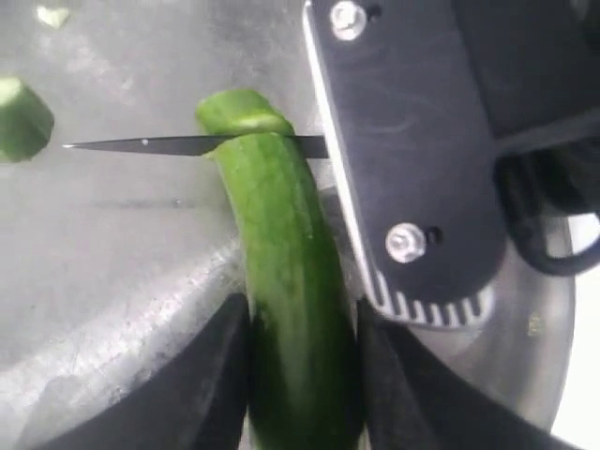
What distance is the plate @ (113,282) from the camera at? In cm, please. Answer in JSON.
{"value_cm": 14.8}

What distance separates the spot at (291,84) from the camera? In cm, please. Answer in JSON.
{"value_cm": 19.4}

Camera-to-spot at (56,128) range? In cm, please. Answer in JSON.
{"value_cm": 15.8}

